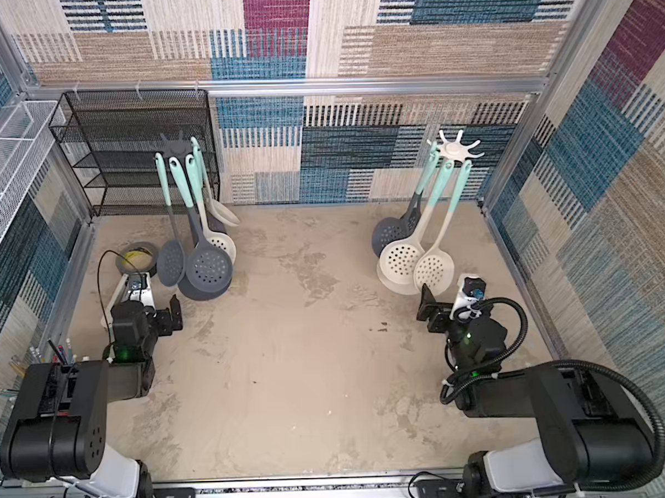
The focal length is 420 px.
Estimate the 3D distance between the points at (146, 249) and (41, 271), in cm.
25.5
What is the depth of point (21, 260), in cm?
94.7
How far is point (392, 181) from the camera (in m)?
1.212
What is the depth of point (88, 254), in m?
1.156
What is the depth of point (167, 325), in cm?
86.7
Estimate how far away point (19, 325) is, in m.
0.931
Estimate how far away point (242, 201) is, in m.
1.250
